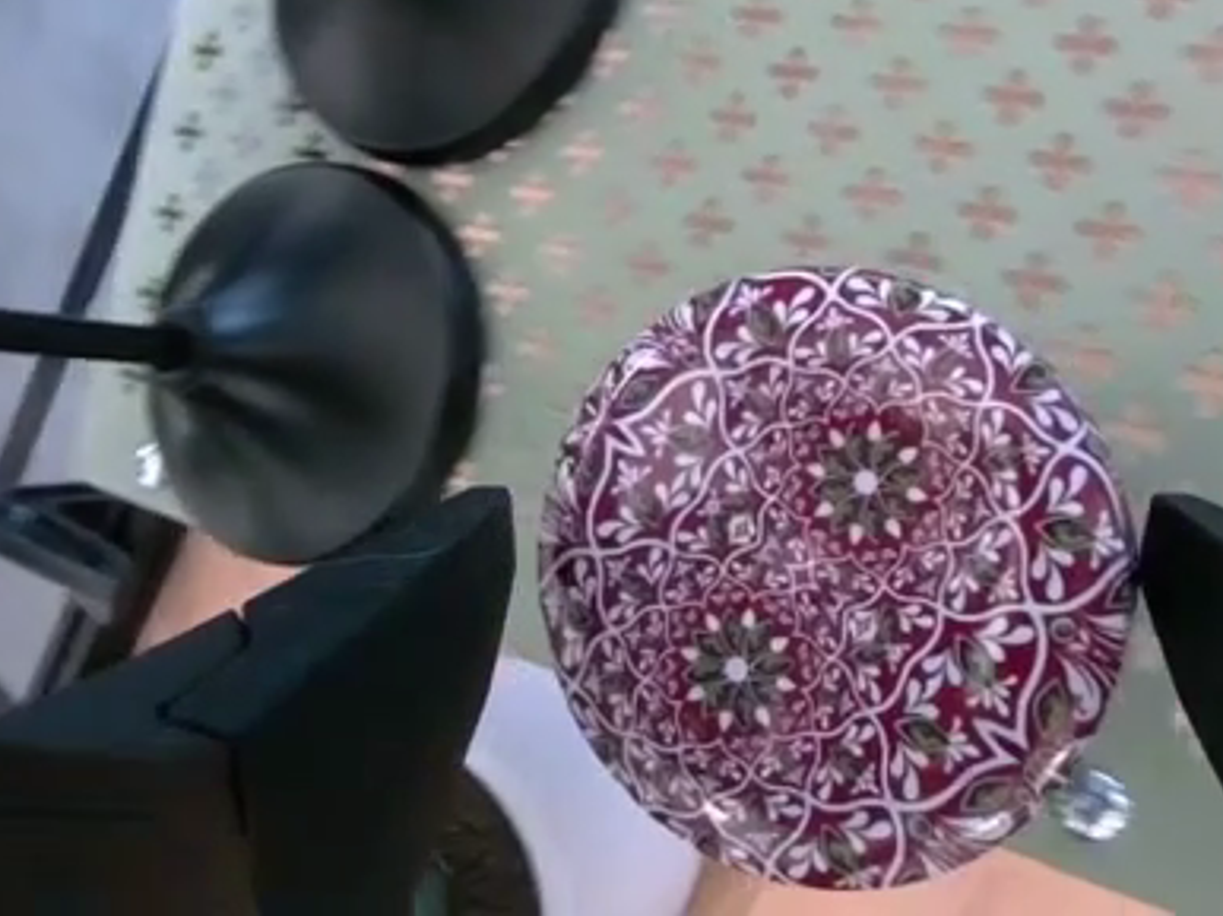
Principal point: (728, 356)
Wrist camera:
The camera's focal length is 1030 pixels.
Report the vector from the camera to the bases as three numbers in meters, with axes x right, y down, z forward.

(-0.062, 0.001, 0.152)

